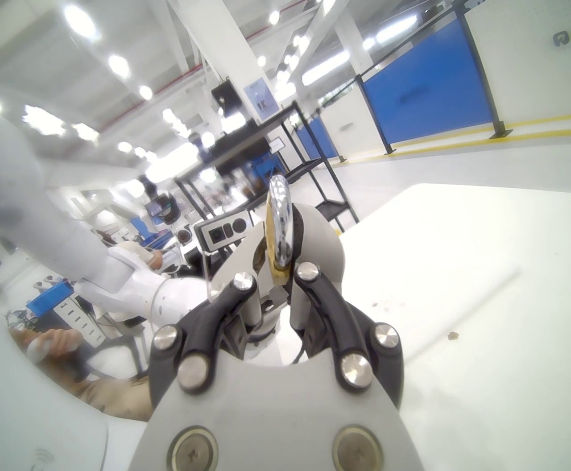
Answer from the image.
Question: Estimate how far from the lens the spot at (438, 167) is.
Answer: Roughly 6.3 feet

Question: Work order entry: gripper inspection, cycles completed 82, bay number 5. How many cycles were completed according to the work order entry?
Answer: The entry says 82 cycles were completed.

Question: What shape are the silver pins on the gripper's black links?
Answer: Round, like small discs

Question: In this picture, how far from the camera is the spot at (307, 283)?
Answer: Roughly 0.3 feet

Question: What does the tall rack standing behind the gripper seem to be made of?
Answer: It seems to be made of black metal.

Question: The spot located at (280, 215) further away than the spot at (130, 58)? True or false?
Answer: False

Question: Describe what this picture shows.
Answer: A grey robot gripper with black finger links holds a shiny silver and gold object beside a white table, in a bright workshop with a black rack, a white robot arm and blue and white partitions.

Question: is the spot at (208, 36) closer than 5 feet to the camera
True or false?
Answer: False

